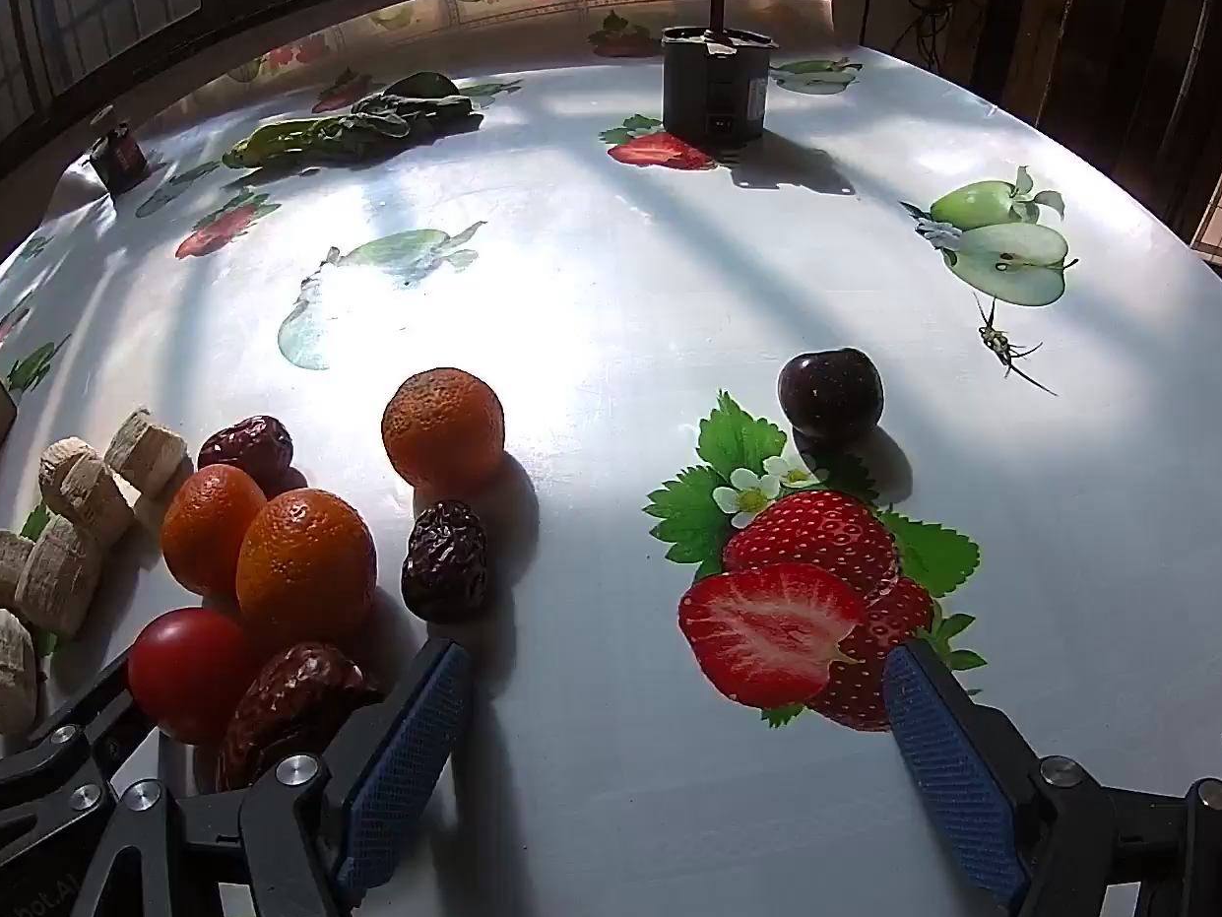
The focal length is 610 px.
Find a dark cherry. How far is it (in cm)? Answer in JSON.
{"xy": [829, 394], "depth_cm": 14.4}
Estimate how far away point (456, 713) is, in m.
0.104
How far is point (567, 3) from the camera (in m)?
0.429
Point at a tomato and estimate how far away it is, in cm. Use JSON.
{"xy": [194, 661], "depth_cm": 9.5}
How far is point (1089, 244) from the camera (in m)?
0.201
